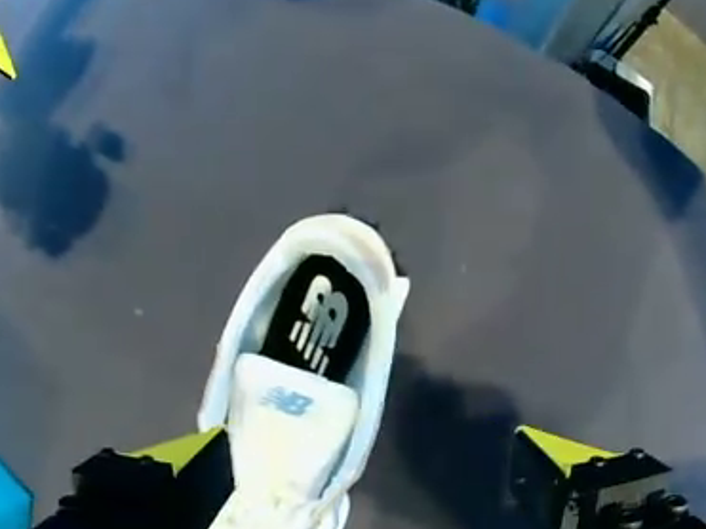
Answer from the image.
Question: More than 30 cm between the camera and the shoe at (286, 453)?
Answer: no

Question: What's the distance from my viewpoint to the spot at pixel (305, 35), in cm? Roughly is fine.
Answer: 34 cm

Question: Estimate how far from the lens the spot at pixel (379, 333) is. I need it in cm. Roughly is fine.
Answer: 20 cm

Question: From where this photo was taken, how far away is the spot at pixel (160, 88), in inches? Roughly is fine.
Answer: 13 in

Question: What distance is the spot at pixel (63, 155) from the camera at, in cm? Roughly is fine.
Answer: 32 cm

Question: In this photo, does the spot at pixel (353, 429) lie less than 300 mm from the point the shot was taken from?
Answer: yes

